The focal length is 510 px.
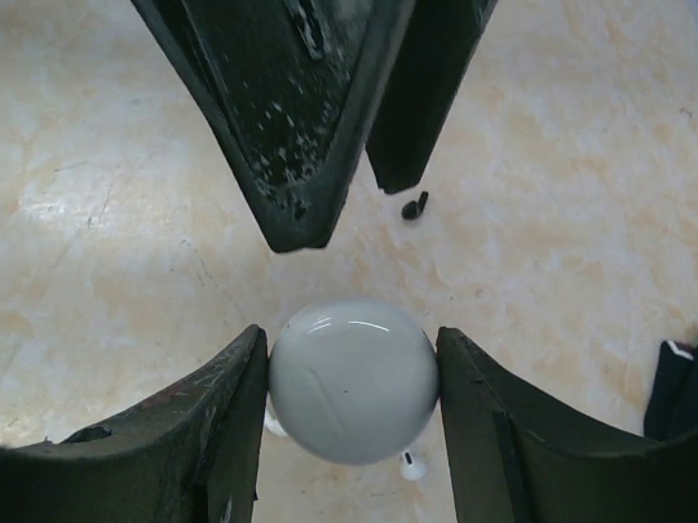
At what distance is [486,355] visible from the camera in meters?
0.118

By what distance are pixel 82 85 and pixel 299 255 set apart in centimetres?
19.2

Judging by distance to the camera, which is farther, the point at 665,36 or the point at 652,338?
the point at 665,36

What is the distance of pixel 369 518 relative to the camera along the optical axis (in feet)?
1.031

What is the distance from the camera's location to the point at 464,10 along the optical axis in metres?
0.144

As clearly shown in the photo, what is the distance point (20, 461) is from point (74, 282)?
1.025ft

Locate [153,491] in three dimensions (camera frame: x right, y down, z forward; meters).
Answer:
(-0.024, 0.028, 0.062)

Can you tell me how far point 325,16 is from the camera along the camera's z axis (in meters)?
0.080

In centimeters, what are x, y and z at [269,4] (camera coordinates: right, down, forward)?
(-1.3, -4.1, 8.2)

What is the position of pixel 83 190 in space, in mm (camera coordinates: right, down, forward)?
(-173, -46, 339)

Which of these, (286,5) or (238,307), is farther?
(238,307)

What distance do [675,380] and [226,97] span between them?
0.428 m

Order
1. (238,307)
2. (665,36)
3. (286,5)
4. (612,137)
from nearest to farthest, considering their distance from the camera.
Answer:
(286,5)
(238,307)
(612,137)
(665,36)

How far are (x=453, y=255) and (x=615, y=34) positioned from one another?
34.5 cm

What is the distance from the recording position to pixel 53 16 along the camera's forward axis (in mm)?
375

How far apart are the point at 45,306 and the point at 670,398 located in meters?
0.448

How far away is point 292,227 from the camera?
0.097m

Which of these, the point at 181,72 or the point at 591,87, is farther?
the point at 591,87

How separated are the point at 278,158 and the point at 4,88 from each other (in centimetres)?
35.1

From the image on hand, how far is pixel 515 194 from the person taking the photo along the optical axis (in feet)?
1.394

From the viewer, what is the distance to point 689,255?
1.490ft

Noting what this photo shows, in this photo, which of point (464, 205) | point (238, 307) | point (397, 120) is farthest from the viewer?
point (464, 205)

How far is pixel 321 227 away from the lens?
0.098m
